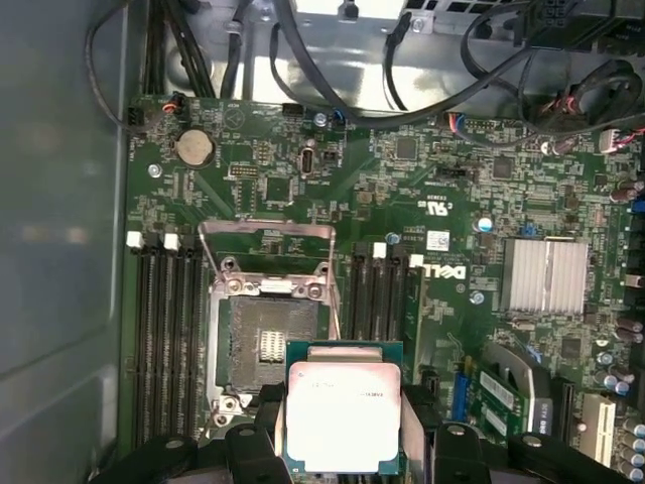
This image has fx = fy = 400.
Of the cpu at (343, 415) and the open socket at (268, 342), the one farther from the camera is the open socket.
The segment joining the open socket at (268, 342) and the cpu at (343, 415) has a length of 101 millimetres.
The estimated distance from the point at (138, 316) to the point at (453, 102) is 221 millimetres.
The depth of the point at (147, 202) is 235 millimetres.
